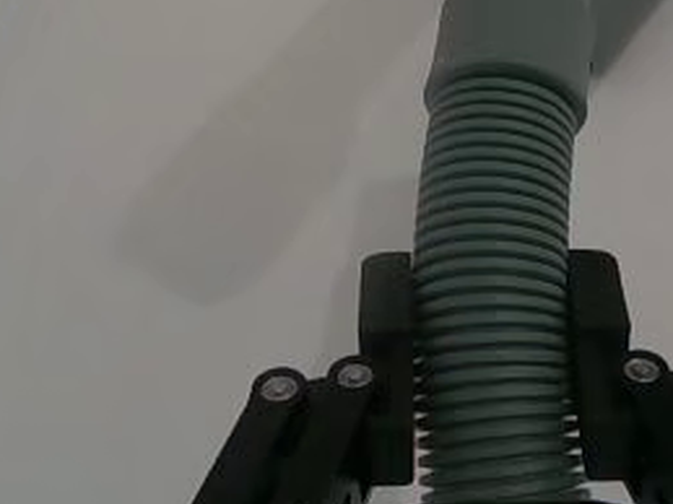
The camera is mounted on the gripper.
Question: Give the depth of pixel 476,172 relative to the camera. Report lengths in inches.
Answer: It's roughly 6.4 in from the lens.

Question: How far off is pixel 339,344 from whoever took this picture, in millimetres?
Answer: It's 267 mm away.

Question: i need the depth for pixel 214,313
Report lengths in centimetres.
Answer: 28.0 cm.

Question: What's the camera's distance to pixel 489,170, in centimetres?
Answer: Maybe 16.3 cm.

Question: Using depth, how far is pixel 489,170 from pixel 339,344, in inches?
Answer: It comes to 4.5 in.

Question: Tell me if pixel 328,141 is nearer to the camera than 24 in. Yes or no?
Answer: Yes.

